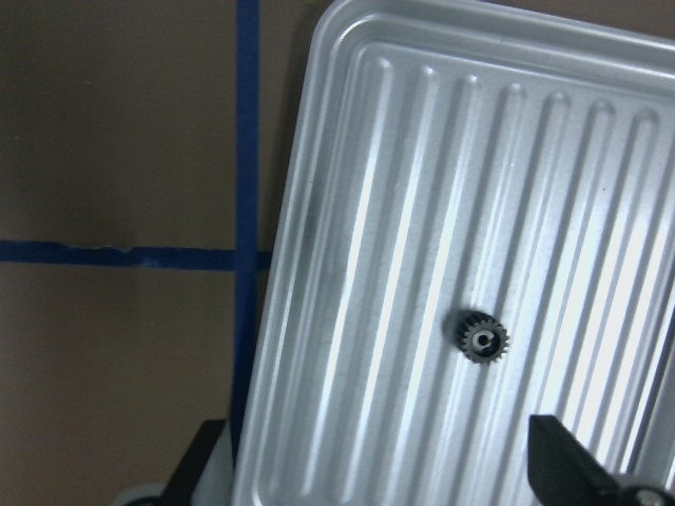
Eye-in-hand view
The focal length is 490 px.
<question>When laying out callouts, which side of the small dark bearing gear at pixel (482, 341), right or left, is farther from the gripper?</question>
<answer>Right.</answer>
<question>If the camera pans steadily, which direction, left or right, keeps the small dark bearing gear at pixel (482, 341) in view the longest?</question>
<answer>Right.</answer>
